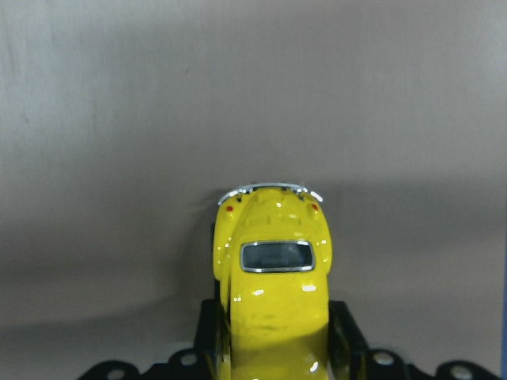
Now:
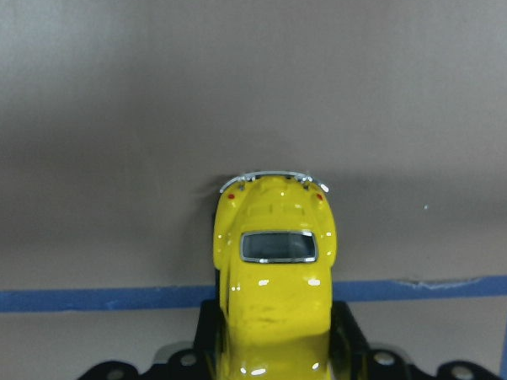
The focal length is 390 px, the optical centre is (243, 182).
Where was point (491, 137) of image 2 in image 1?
[465, 290]
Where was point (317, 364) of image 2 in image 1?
moved
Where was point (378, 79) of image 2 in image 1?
[354, 248]
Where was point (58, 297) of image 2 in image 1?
out of view
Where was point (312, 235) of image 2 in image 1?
moved
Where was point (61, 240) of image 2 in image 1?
out of view
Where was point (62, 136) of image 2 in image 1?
[72, 314]
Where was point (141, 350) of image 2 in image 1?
out of view
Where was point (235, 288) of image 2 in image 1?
moved
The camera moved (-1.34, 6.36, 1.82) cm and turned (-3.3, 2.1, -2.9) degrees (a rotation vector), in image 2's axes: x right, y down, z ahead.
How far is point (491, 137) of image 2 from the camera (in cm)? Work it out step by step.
Match in image 1: (465, 290)
Lens distortion: small
Corrected for the turn = (465, 290) rotated by (3.3, -2.1, 2.9) degrees = (438, 275)
Disparity in y = 275 − 137 = 138 px
Pixels from centre = 275 − 182 = 93 px
Depth = (focal length × move down − pixels from centre × move ahead) / disparity = (390 × 6.36 − 93 × 1.82) / 138 = (2480.4 − 169.26) / 138 = 2311.14 / 138 = 16.7 cm
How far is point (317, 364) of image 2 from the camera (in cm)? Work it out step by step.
Match in image 1: it moved, so can't triangulate
Estimated depth ≈ 13.2 cm
